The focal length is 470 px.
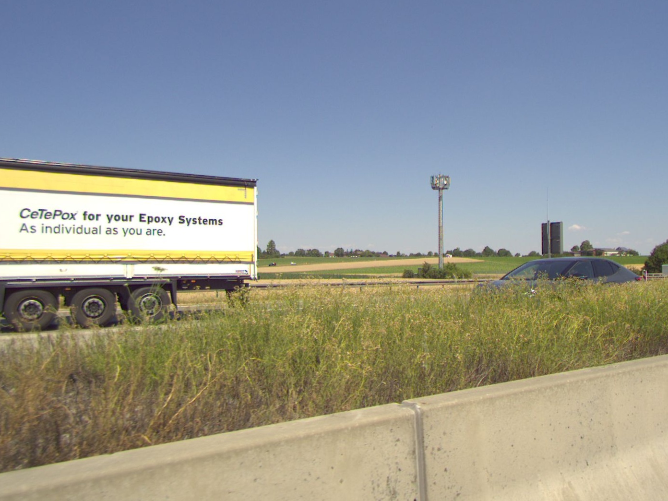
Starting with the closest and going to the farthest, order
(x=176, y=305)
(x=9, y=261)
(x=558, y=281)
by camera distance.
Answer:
(x=176, y=305)
(x=558, y=281)
(x=9, y=261)

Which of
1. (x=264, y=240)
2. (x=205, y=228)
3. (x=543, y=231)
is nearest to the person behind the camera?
(x=205, y=228)

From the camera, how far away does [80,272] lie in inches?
470

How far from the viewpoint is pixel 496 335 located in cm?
361

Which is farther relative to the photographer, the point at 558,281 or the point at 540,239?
the point at 540,239

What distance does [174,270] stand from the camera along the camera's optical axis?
13048 millimetres

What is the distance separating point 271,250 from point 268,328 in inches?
431

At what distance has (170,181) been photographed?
1307 centimetres

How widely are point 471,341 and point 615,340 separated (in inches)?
47.6

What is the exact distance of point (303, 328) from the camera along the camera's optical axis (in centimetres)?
315

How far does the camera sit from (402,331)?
347 centimetres

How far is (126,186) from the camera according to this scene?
12571mm

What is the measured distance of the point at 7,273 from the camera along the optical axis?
11.3m

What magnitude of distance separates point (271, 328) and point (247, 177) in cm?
1111

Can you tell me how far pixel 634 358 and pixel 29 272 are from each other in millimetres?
12453

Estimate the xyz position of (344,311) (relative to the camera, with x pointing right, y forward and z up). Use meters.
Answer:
(0.08, 3.49, -0.43)

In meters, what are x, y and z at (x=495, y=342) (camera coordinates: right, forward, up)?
(1.17, 3.36, -0.63)

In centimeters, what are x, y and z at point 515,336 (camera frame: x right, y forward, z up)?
(124, 318, -56)

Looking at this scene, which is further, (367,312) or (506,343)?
(367,312)

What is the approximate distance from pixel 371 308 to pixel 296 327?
0.68 meters

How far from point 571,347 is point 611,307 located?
7.21 feet

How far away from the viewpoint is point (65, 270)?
11.8 metres
